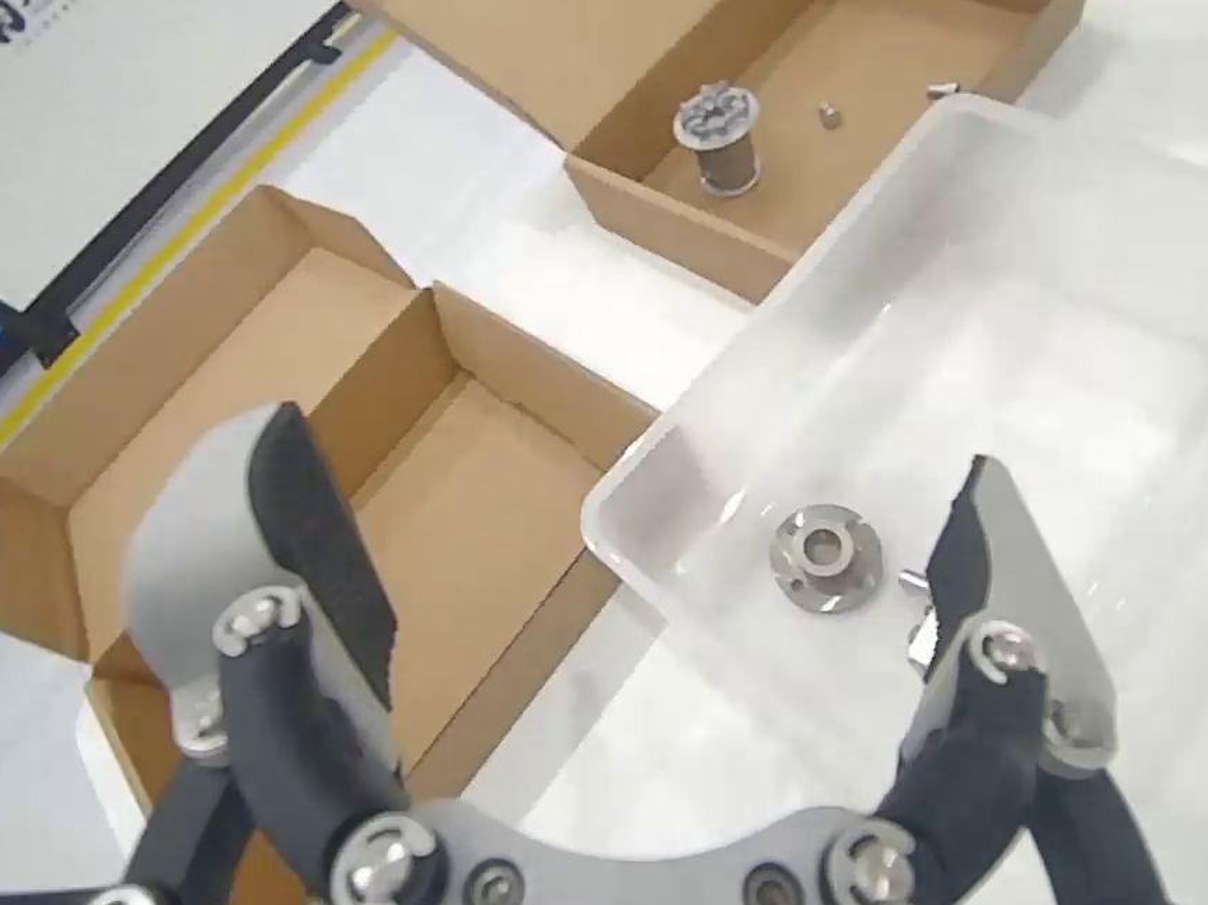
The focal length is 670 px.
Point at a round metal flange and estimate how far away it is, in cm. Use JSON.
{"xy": [827, 555], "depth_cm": 33.6}
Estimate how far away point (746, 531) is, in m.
0.362
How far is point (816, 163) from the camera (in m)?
0.454
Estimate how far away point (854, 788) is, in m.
0.293
